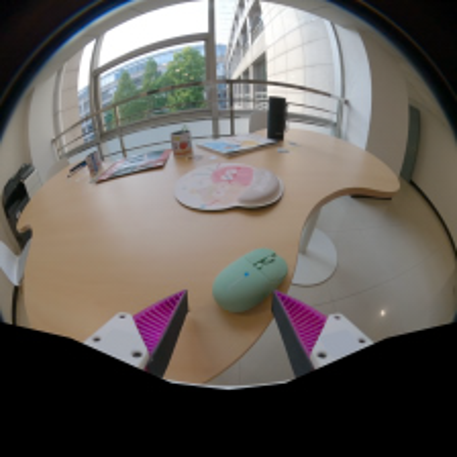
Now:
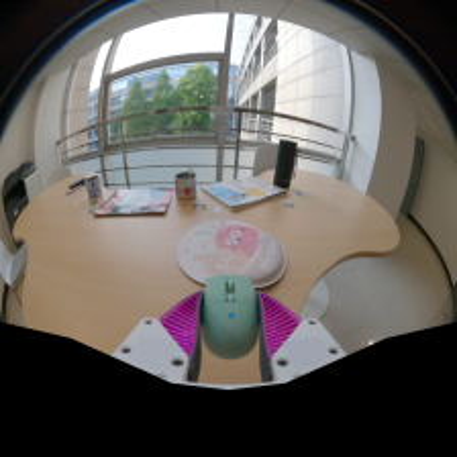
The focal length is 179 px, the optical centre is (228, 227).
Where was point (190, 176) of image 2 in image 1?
[185, 132]
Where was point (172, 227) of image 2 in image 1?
[170, 174]
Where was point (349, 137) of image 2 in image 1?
[343, 101]
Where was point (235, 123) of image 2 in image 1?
[227, 95]
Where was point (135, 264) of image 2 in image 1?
[135, 206]
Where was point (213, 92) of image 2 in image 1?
[203, 72]
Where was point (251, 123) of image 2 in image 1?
[244, 94]
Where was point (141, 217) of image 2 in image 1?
[141, 173]
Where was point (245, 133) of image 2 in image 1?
[239, 103]
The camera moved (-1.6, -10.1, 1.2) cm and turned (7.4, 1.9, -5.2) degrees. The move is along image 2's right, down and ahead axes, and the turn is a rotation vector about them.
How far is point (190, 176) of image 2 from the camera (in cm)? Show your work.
Same point in image 1: (185, 132)
Lens distortion: too large to triangulate
Estimated depth ≈ 57.1 cm
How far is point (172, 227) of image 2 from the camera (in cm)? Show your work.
Same point in image 1: (170, 174)
Lens distortion: too large to triangulate
Estimated depth ≈ 46.5 cm
